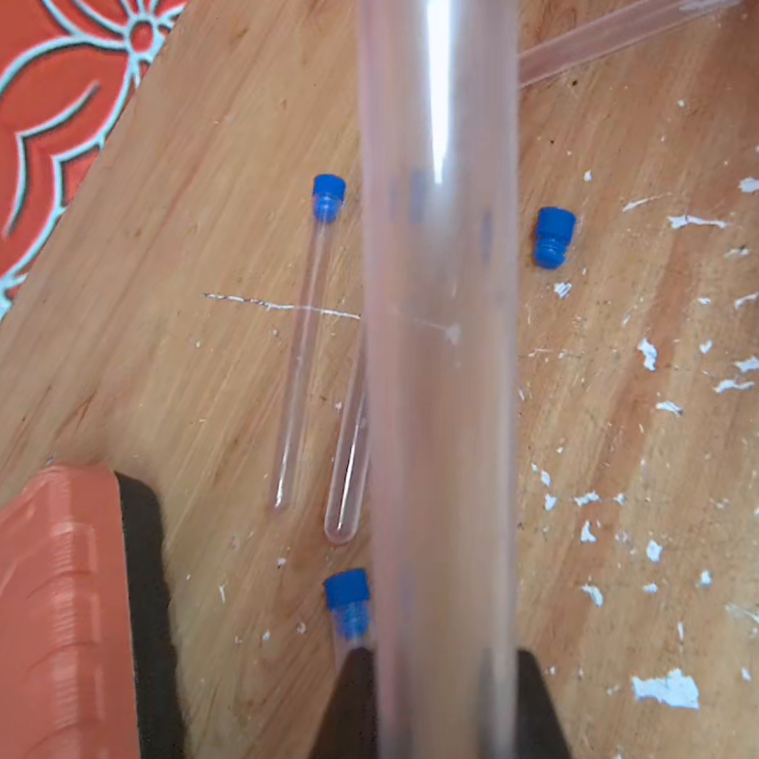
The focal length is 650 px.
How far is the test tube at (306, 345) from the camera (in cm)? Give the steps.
Physical size ≈ 15.7 cm
Opposite edges: (283, 507), (331, 174)
Size in the image = √((331 - 283)² + (507 - 174)²) = 336 px
Depth = focal length · physical size / size in the image = 650 · 15.7 / 336 = 30.4 cm
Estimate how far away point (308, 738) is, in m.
0.240
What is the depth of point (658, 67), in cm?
28.2
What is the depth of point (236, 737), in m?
0.253
